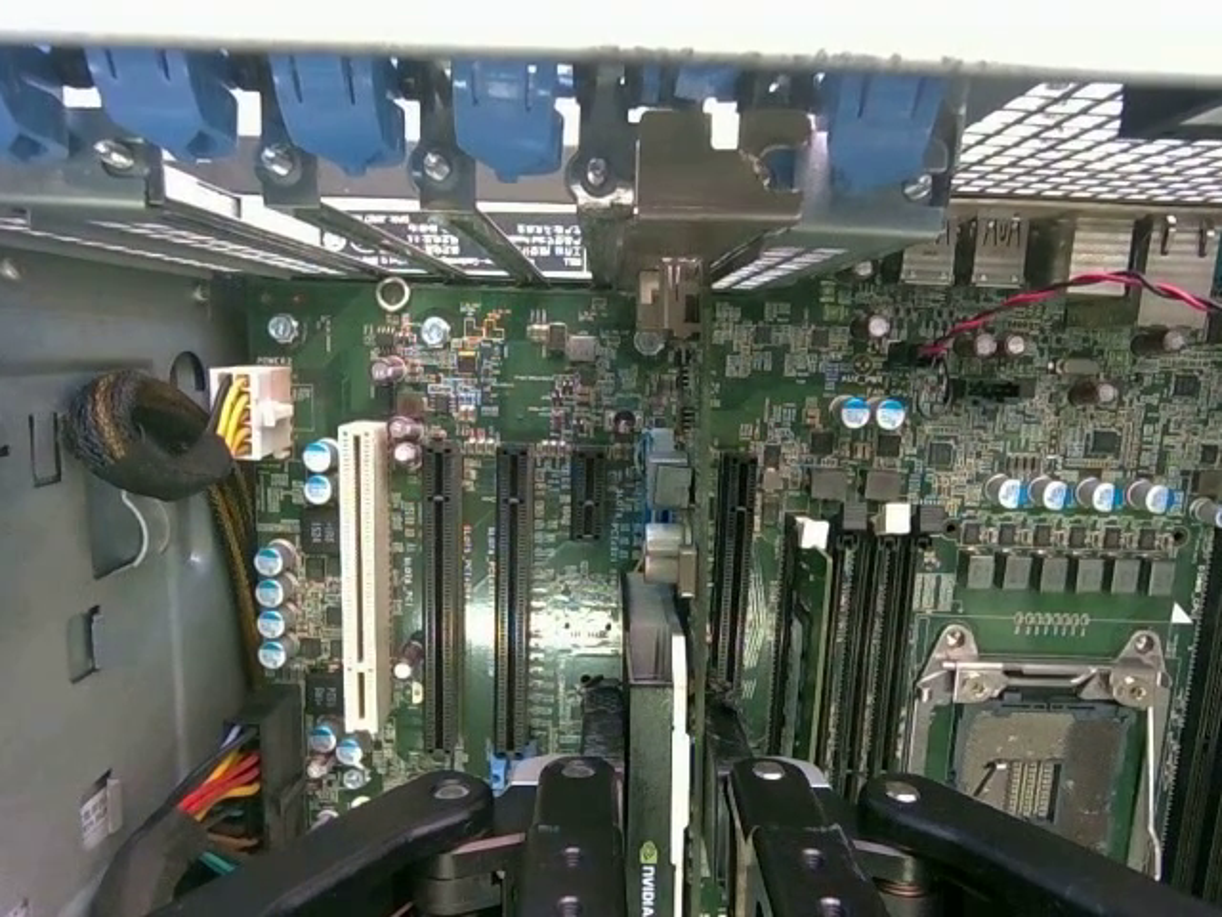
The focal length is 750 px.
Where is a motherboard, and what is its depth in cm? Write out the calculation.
Location: (930, 568)
Edges: (259, 529), (1206, 587)
Span in the image = √((1206 − 259)² + (587 − 529)²) = 949 px
Physical span ≈ 27.3 cm
Depth = focal length × physical span / span in the image = 750 × 27.3 / 949 = 21.6 cm
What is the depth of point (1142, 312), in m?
0.176
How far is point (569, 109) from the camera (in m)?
0.093
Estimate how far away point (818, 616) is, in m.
0.212
